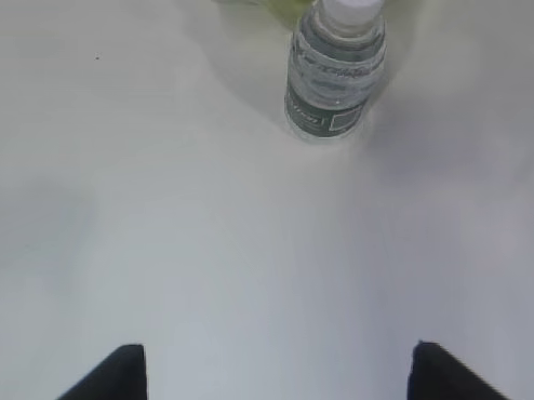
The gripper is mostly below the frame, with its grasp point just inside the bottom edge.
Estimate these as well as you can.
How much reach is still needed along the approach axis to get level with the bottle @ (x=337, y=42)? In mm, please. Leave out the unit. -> 210
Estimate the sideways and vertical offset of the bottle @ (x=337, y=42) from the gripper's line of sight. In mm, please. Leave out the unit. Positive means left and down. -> (-34, -70)
